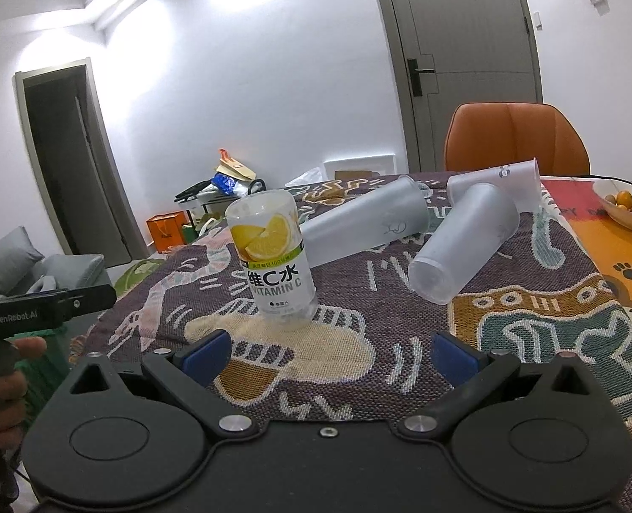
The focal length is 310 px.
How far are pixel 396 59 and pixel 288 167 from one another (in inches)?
39.65

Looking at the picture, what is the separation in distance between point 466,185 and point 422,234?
112 millimetres

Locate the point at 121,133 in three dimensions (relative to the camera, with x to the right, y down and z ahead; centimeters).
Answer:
(-180.0, -112.6, 232.9)

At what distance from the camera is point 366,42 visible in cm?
150.7

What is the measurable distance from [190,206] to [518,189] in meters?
2.217

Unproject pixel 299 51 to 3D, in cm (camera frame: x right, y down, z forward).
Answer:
(-11.4, -126.2, 164.6)

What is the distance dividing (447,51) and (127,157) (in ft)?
8.859

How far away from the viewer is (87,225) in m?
2.622

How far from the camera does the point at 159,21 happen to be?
1723 millimetres

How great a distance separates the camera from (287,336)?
0.306 meters

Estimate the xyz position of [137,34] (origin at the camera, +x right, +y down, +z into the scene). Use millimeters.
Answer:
(-1508, -1837, 1813)

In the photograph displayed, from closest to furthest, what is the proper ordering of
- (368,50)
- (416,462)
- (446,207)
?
1. (416,462)
2. (446,207)
3. (368,50)

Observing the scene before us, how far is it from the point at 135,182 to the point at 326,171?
1864mm

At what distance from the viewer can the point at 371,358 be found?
0.256 m

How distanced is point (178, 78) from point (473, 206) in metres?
2.414

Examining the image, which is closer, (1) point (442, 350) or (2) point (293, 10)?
(1) point (442, 350)

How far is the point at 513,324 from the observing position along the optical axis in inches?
9.14

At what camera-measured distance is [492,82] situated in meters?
1.386

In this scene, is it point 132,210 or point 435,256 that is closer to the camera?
point 435,256

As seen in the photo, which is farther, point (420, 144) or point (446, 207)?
point (420, 144)

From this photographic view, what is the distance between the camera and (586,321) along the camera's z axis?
0.202 m

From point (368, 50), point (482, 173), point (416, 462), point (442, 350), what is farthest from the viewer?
point (368, 50)

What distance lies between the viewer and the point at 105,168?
2.335 meters
